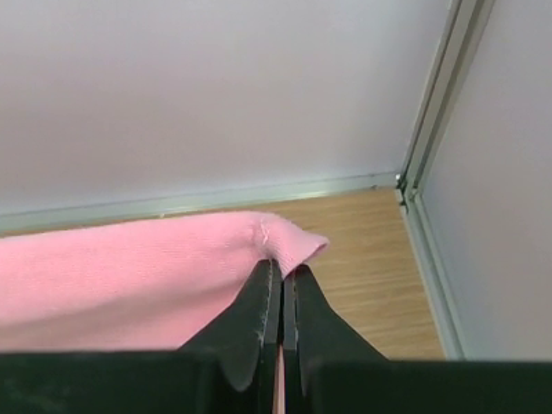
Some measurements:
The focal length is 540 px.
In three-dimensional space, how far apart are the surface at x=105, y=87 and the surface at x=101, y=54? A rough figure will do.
I get 5 cm.

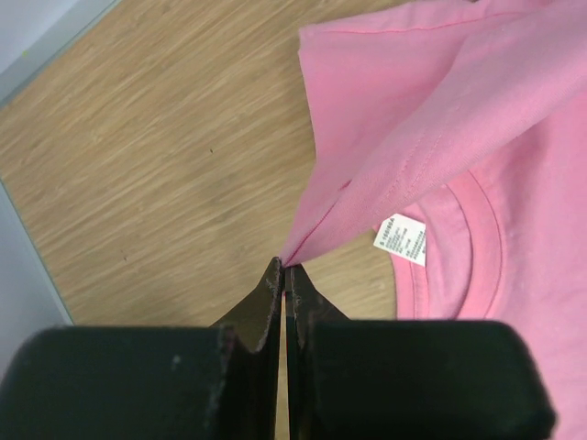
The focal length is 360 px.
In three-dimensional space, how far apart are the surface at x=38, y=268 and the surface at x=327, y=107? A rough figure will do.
I get 42 cm.

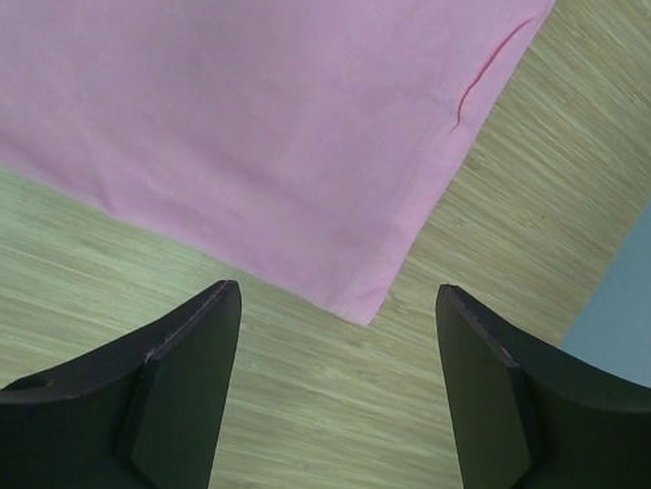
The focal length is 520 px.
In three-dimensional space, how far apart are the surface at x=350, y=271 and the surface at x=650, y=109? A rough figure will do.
I get 23 cm.

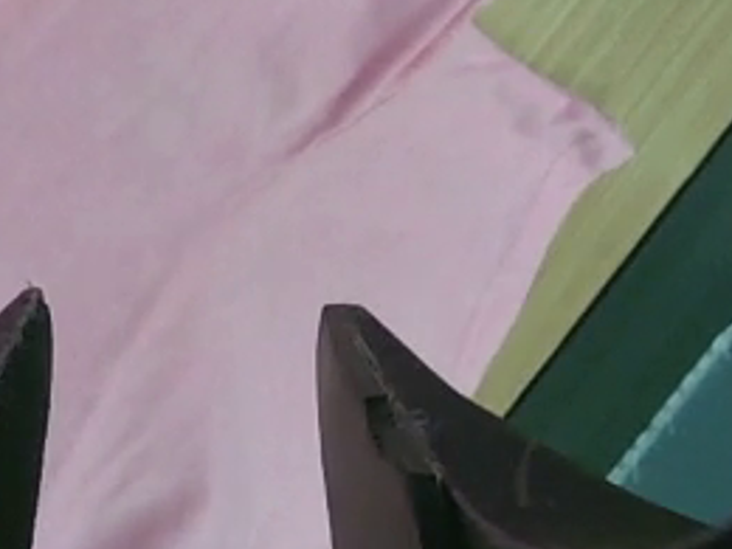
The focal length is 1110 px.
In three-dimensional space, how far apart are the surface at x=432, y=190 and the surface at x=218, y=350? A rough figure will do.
I get 8 cm.

